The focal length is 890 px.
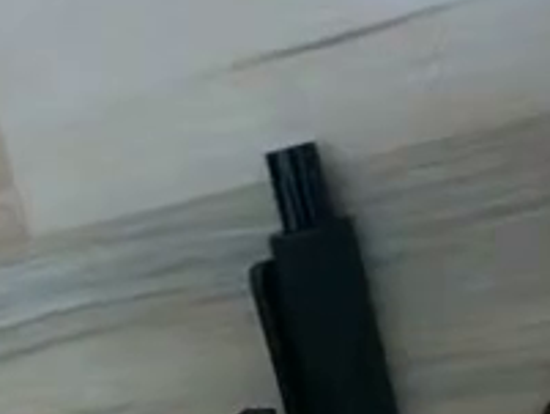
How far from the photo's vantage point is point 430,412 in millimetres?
111

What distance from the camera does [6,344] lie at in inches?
4.71

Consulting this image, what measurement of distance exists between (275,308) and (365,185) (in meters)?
0.019

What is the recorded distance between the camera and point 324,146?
0.110 meters

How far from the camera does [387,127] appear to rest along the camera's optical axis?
10.8 cm

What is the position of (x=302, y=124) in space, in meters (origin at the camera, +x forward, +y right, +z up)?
(0.110, 0.004, 0.010)

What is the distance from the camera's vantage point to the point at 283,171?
0.107 meters

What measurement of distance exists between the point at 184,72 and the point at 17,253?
0.107 ft

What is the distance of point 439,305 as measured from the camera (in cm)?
10.9

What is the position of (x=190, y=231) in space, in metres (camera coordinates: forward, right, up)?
(0.114, -0.011, -0.003)

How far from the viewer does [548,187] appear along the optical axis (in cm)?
10.6

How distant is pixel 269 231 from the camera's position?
4.41 inches

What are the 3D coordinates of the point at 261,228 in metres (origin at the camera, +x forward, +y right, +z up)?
(0.112, -0.002, -0.003)

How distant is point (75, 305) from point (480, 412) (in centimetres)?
5.4

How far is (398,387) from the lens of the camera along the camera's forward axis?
0.111 metres

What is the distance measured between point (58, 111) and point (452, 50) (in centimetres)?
5.0
